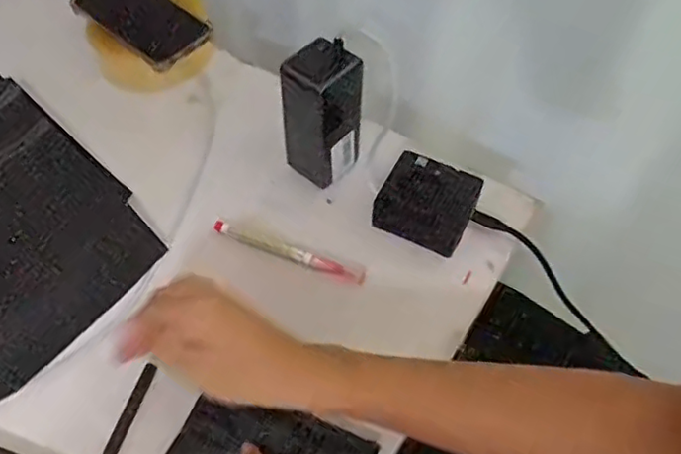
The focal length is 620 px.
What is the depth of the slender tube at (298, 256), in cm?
53.3
